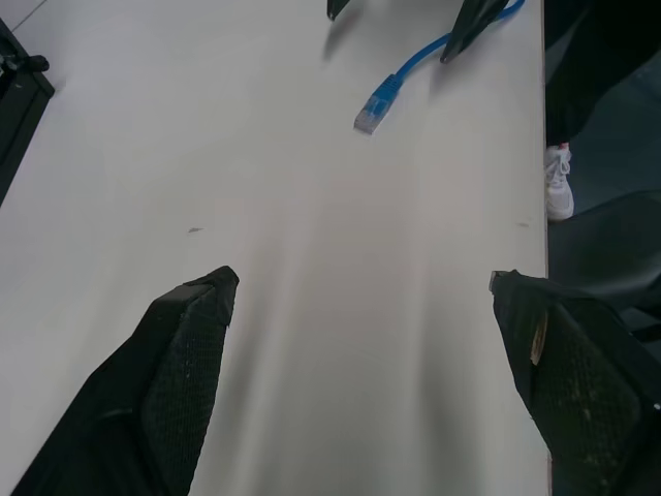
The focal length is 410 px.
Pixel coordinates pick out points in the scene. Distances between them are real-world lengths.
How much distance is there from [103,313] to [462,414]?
6.19 inches

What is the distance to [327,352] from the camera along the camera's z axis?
167 millimetres

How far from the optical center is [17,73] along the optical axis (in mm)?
239

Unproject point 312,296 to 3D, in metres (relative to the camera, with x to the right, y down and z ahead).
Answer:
(-0.008, 0.020, 0.180)

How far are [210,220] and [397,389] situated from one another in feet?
0.391

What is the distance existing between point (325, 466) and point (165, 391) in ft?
0.337

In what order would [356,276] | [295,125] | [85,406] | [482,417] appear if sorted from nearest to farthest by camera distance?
[85,406] < [482,417] < [356,276] < [295,125]

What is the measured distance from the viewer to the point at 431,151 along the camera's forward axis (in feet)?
0.713

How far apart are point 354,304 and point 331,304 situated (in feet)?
0.034

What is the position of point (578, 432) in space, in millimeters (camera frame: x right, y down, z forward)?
(40, 30, 66)

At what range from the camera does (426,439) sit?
14.8cm

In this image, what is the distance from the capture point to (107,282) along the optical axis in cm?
18.9

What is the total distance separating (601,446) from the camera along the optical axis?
6.1 cm

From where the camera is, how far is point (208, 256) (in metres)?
0.193

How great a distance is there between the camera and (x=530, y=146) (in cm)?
21.8

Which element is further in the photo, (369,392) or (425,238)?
(425,238)

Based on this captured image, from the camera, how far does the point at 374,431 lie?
0.151m

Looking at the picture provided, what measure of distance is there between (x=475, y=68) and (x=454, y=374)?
188 mm

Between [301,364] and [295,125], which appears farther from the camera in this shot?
[295,125]

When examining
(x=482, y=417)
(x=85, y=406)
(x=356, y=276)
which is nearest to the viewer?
(x=85, y=406)

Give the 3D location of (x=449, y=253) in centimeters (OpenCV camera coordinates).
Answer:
(5.4, 0.1, 18.7)

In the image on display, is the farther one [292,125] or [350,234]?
[292,125]

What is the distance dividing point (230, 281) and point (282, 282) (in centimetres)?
8.4
